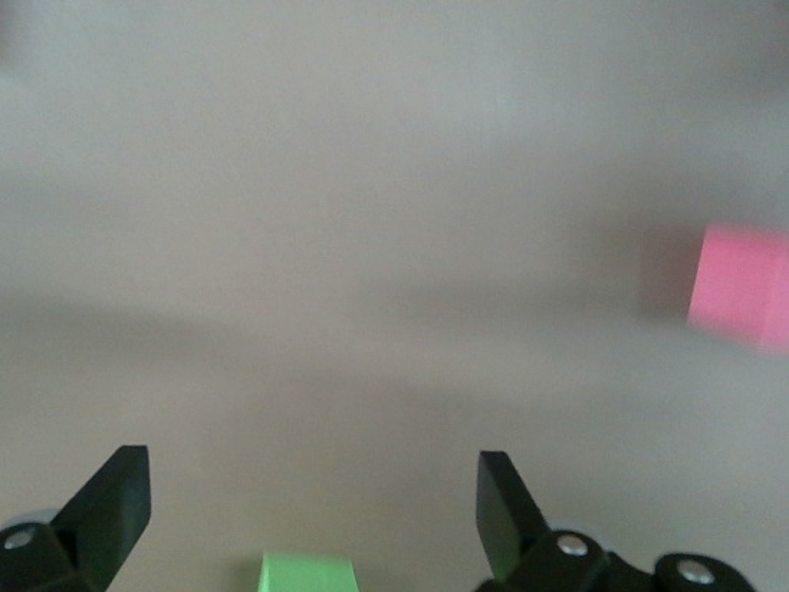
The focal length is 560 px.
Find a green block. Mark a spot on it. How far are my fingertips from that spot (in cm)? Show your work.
Where the fingertips would meet: pixel (314, 478), depth ≈ 16.4 cm
Green block: pixel (305, 581), depth ≈ 36.8 cm
Ahead = object depth - fingertip depth = 36.8 - 16.4 = 20.4 cm
Right of the fingertips ≈ -1.9 cm
Down from the fingertips ≈ 14.6 cm
Distance = sqrt(ahead^2 + right^2 + down^2) = sqrt(20.4^2 + (-1.9)^2 + 14.6^2) = 25.2 cm
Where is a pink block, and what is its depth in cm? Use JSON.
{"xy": [749, 289], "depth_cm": 34.1}
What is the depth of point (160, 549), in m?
0.366
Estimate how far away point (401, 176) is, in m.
0.335
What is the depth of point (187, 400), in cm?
34.7
